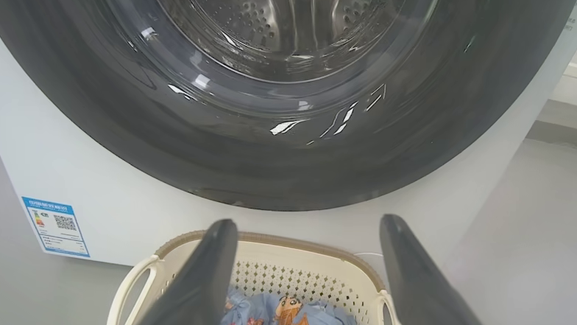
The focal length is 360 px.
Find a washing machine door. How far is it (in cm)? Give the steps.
Pixel: (69, 89)
Edges: (15, 58), (544, 58)
Apparent span = 544 − 15 = 529 px
Actual span ≈ 46.2 cm
Depth = focal length × actual span ÷ apparent span = 360 × 46.2 ÷ 529 = 31.4 cm
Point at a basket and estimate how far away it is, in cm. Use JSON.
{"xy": [319, 273], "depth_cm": 51.1}
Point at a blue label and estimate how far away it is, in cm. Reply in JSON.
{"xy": [55, 227], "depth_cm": 49.9}
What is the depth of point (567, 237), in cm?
86.6
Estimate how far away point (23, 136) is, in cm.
40.4
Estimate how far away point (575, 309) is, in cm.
69.2
